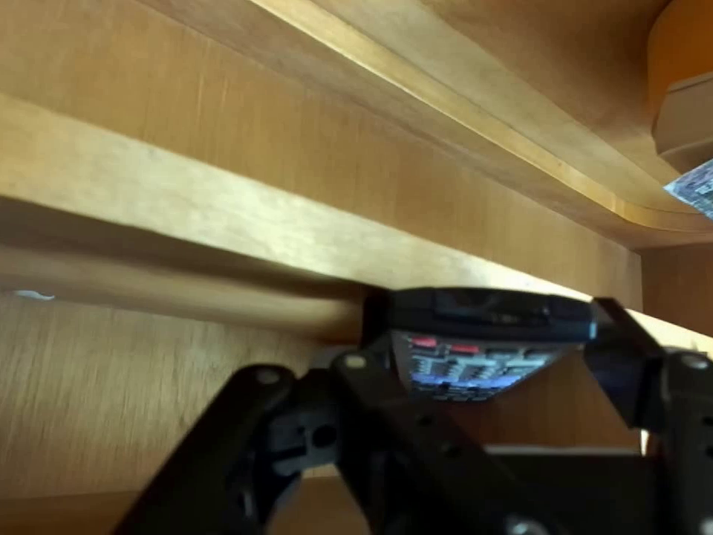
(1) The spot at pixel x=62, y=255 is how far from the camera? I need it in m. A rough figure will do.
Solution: 0.14 meters
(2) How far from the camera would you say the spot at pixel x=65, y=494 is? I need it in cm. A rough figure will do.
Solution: 22 centimeters
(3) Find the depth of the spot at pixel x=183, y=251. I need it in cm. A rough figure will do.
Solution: 12 centimeters
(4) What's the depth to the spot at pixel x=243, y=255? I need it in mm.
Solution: 123 millimeters
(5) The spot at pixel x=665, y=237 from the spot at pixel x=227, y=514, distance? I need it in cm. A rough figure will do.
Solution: 57 centimeters
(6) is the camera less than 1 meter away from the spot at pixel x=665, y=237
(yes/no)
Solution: yes
